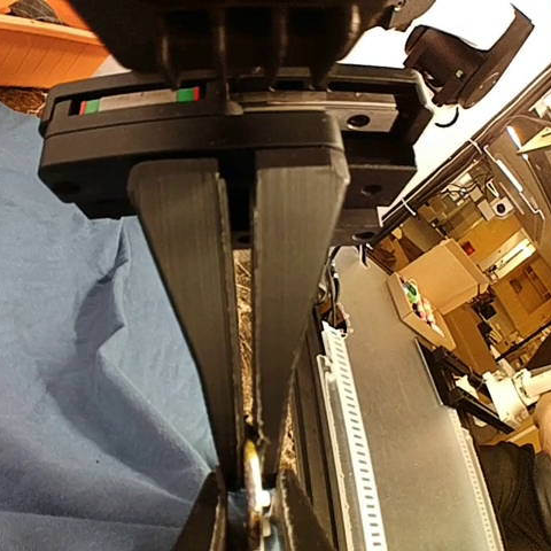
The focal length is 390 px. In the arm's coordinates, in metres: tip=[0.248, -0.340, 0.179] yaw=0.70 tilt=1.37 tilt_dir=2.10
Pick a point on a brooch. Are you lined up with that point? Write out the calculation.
Brooch: pixel (253, 488)
Where the gripper would land if lowered vertically: (69, 546)
Gap right in the image: about -0.009 m, ignoring height (the point only appears right of the landing spot because of the viewpoint)
Gap up in the image: about -0.006 m, ignoring height (the point only appears above the landing spot because of the viewpoint)
Image right, in the arm's axes = (cos(yaw), sin(yaw)) = (cos(0.70), sin(0.70)) = (0.765, 0.644)
Image up, in the arm's axes = (-sin(yaw), cos(yaw)) = (-0.644, 0.765)
Move = gap right * image right + gap up * image up = -0.009 * (0.765, 0.644) + (-0.006) * (-0.644, 0.765) = (-0.003, -0.010) m
New position = tip + move = (0.248, -0.340) + (-0.003, -0.010) = (0.245, -0.350) m
Distance to move = sqrt((-0.003)^2 + (-0.010)^2) = 0.010 m
Lined up (within 0.02 m)? 0.010 < 0.02, so yes
